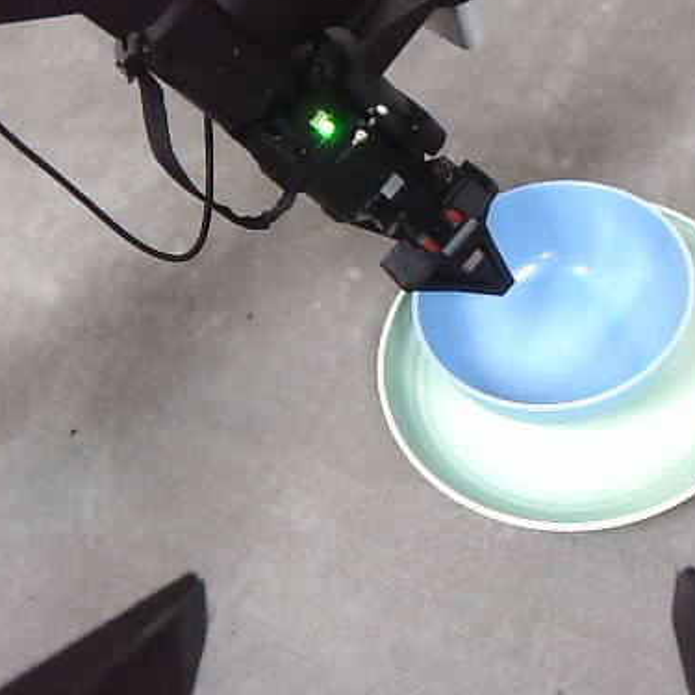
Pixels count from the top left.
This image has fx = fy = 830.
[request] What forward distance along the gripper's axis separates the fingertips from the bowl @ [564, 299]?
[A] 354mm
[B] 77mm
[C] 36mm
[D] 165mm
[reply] [A] 354mm
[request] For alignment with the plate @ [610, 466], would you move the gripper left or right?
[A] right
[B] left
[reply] [A] right
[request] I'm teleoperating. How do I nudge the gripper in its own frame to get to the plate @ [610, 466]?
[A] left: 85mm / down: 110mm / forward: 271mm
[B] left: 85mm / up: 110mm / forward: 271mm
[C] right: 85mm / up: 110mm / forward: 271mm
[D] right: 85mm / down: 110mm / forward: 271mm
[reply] [D] right: 85mm / down: 110mm / forward: 271mm
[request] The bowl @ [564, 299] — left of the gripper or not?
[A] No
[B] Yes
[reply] [A] No
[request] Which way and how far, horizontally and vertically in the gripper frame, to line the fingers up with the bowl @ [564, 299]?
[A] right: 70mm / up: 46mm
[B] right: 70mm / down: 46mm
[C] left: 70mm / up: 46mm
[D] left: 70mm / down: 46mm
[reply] [B] right: 70mm / down: 46mm
